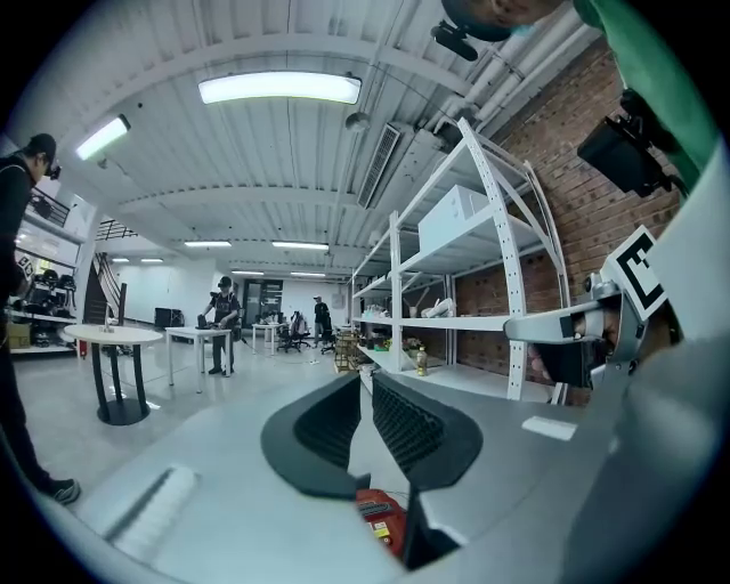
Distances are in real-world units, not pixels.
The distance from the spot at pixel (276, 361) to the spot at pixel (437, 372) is 3.54 metres.
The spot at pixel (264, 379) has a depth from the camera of 2.34 metres.
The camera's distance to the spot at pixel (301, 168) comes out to 1.94 metres.
